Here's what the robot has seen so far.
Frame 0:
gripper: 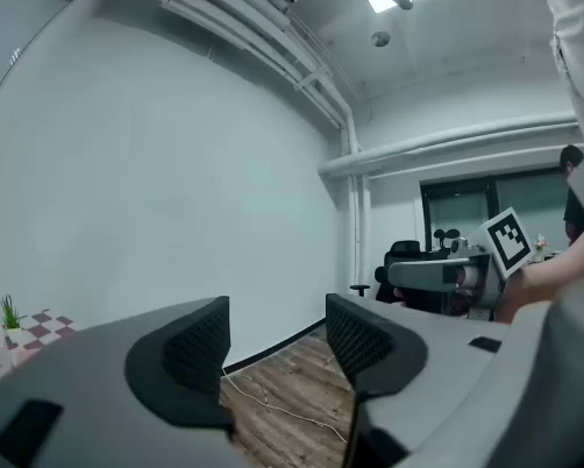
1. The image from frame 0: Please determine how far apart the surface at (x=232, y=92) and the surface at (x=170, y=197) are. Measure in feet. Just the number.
3.6
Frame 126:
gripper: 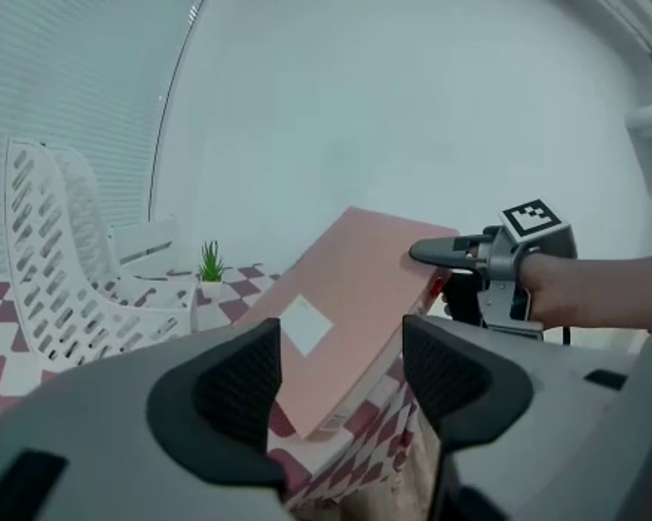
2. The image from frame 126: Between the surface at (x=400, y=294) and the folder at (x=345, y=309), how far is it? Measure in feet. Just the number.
0.2
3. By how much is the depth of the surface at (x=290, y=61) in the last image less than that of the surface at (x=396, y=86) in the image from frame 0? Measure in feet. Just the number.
3.3
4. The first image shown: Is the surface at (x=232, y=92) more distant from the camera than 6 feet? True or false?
false
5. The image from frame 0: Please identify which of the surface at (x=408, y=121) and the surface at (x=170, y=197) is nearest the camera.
surface at (x=170, y=197)
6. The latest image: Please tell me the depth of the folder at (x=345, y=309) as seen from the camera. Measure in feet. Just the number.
0.9
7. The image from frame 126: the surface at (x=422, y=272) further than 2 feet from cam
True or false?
false
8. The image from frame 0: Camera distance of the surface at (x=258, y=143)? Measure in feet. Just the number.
4.7
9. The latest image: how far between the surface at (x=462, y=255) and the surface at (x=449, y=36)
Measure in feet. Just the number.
4.1
